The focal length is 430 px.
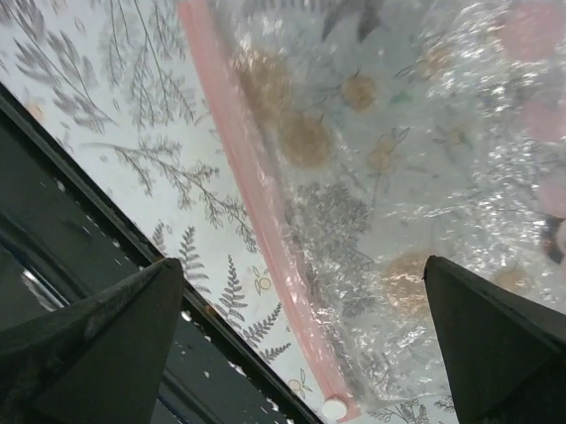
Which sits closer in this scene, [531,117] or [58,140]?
[531,117]

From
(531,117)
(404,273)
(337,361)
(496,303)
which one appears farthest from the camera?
(337,361)

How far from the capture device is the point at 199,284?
27.5cm

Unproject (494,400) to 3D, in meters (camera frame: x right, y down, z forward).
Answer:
(0.047, 0.042, 0.093)

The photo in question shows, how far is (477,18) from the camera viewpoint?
0.211 meters

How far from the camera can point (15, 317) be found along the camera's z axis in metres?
0.300

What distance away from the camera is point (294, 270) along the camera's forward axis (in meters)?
0.261

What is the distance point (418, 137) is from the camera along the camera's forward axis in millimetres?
230

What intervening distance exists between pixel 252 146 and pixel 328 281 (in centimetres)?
9.3

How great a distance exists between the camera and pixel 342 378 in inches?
10.74

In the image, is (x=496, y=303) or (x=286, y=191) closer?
(x=496, y=303)

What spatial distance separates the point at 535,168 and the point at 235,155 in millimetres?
166

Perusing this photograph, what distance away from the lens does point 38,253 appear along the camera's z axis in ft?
0.943

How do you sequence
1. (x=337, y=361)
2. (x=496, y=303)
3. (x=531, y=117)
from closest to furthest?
(x=496, y=303)
(x=531, y=117)
(x=337, y=361)

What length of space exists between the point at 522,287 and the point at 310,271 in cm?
12.3

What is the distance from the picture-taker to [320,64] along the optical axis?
0.756 ft

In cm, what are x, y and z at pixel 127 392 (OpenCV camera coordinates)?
(-3.8, 4.4, 10.6)

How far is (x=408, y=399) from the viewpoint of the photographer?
0.269m

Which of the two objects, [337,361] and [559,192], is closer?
[559,192]

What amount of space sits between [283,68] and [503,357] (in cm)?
18.8

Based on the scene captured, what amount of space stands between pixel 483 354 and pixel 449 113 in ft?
0.518

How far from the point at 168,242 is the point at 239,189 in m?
0.058

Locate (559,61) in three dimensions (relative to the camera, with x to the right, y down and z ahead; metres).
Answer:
(0.140, -0.076, 0.209)
